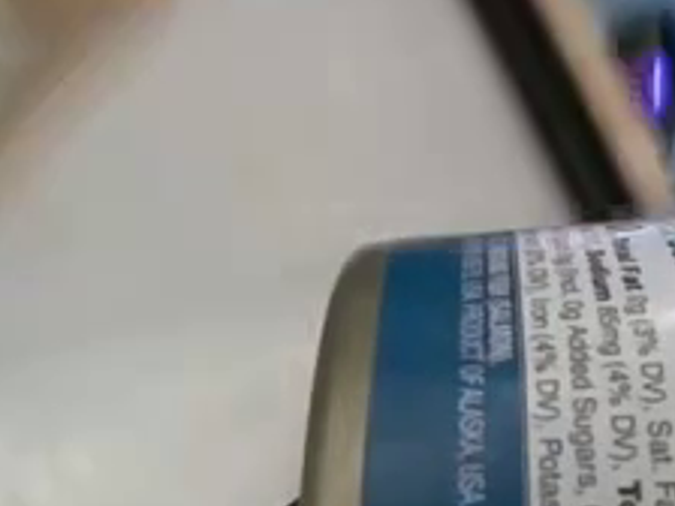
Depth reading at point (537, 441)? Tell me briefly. Point (537, 441) has a depth from the camera of 64 millimetres.
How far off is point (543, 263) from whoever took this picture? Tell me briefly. In camera coordinates, point (543, 263) has a depth of 80 millimetres.
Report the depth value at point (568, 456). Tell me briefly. The distance between the lens and point (568, 456) is 63 millimetres.
